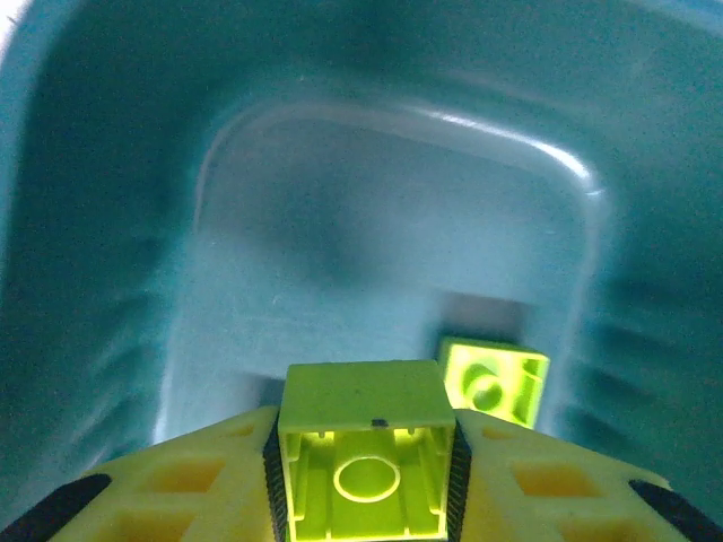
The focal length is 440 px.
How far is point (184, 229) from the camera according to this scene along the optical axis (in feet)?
0.41

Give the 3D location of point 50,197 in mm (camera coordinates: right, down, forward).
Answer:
(-55, -13, 77)

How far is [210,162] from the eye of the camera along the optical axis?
0.409 ft

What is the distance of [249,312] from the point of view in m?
0.14

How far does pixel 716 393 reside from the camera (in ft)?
0.36

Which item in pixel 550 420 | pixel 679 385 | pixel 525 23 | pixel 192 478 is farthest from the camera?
pixel 550 420

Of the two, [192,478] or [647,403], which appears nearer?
[192,478]

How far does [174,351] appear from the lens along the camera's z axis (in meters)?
0.13

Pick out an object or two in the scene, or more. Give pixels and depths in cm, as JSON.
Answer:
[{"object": "green lego", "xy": [359, 408], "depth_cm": 8.3}, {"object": "teal tray", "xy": [373, 226], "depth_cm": 13.7}]

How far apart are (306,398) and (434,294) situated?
2.71 inches

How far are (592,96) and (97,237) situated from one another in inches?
4.74

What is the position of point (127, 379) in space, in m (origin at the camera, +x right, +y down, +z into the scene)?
(-0.067, 0.031, 0.124)

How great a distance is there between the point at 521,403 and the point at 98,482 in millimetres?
119

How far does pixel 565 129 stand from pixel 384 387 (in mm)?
99

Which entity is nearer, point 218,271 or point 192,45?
point 192,45

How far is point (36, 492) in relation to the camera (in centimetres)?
9.3

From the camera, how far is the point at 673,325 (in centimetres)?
12.3

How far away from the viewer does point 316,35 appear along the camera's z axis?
0.342 ft
